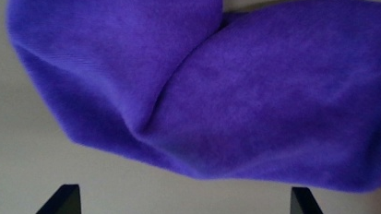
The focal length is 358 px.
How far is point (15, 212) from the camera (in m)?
0.275
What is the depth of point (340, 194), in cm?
27.3
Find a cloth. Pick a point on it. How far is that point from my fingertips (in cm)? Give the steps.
Where the fingertips would meet: at (189, 194), depth ≈ 16.4 cm
Cloth: at (256, 90), depth ≈ 21.6 cm
Forward = object depth - fingertip depth = 21.6 - 16.4 = 5.2 cm
Right of the fingertips ≈ 3.7 cm
Down from the fingertips ≈ -4.4 cm
Total distance = √(forward² + right² + down²) = √(5.2² + 3.7² + (-4.4)²) = 7.8 cm
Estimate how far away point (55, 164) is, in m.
0.259
